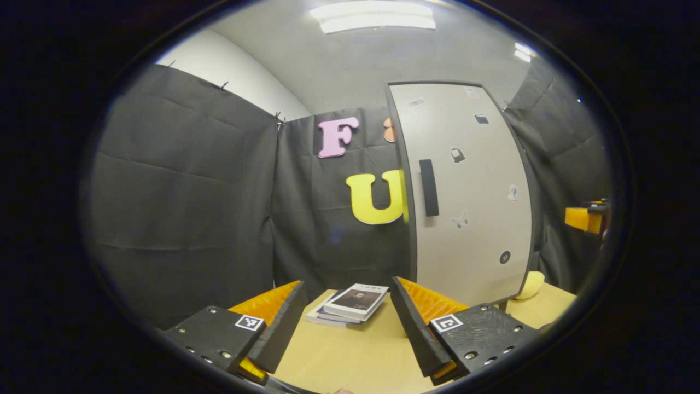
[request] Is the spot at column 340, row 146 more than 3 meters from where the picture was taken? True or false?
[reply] False
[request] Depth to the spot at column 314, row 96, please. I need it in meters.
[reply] Looks like 2.387 meters.
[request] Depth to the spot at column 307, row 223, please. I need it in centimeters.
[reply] The depth is 109.6 centimeters.
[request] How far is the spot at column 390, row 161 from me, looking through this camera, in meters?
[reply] Estimated at 1.051 meters.
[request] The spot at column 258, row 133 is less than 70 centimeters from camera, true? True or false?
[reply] False
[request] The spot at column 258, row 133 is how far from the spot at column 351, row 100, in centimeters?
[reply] roughly 208.1 centimeters
